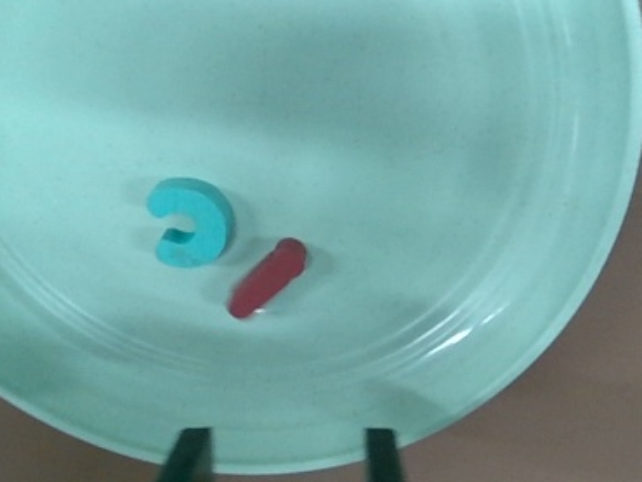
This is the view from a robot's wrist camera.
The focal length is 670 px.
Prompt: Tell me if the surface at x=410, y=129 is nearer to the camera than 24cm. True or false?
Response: True

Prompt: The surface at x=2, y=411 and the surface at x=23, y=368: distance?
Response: 4.9cm

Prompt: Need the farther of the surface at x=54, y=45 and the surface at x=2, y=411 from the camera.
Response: The surface at x=2, y=411

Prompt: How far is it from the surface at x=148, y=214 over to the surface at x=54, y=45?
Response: 5.0cm

